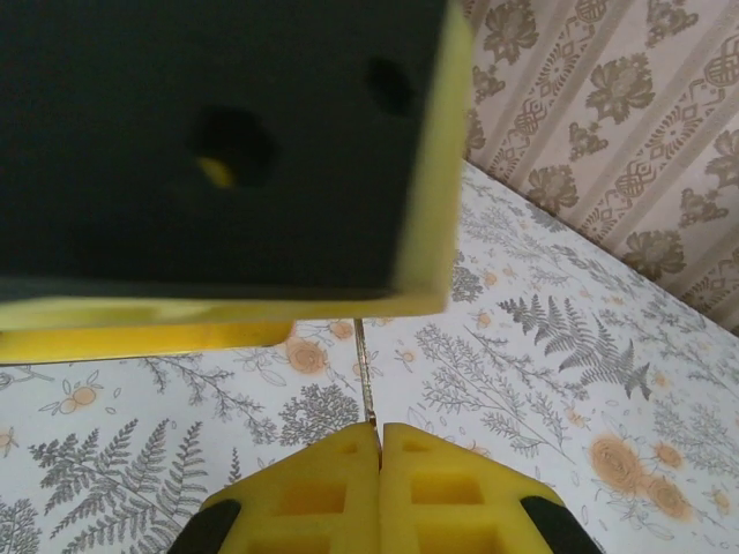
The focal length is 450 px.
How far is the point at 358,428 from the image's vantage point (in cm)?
8.7

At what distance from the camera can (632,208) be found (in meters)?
0.526

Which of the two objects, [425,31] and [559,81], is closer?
[425,31]

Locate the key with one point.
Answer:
(364,369)

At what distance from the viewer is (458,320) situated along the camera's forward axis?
1.337ft

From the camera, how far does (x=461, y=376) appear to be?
14.40 inches

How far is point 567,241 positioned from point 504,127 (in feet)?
0.550

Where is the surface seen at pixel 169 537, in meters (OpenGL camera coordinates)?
(-0.111, -0.141, -0.242)

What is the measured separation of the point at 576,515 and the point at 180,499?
0.857 feet

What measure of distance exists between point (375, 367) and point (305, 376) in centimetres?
5.6

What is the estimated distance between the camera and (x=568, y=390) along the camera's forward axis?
0.385 m

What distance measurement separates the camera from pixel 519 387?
374 millimetres

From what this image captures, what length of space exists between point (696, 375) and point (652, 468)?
0.466ft

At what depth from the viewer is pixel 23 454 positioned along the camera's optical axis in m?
0.250

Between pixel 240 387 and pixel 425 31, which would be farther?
pixel 240 387

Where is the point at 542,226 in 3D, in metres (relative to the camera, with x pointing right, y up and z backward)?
(0.207, 0.061, -0.551)

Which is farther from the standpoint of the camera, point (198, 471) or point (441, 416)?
point (441, 416)

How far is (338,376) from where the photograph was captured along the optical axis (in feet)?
1.103
